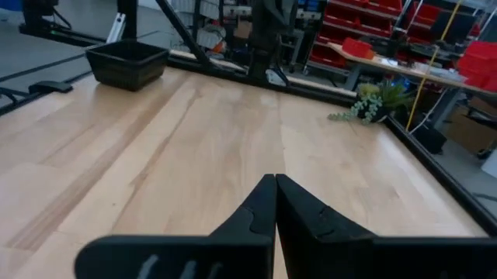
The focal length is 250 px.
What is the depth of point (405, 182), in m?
0.435
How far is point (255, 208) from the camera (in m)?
0.071
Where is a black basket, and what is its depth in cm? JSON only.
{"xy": [126, 69], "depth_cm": 47.7}
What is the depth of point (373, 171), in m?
0.441
